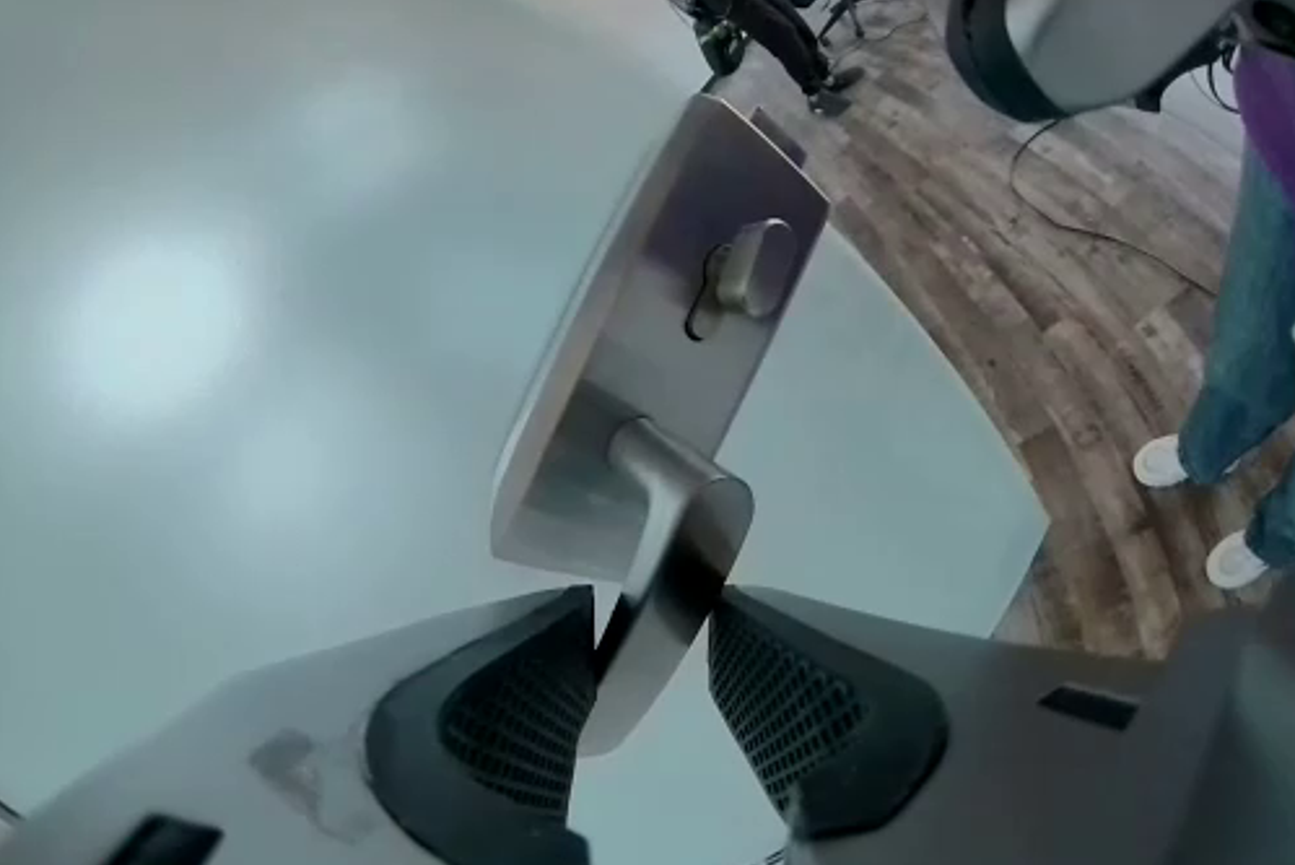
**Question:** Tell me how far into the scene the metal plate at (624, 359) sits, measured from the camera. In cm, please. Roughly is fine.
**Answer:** 12 centimeters.

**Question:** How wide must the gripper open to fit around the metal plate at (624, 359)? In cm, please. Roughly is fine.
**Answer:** That'd be about 6 centimeters.

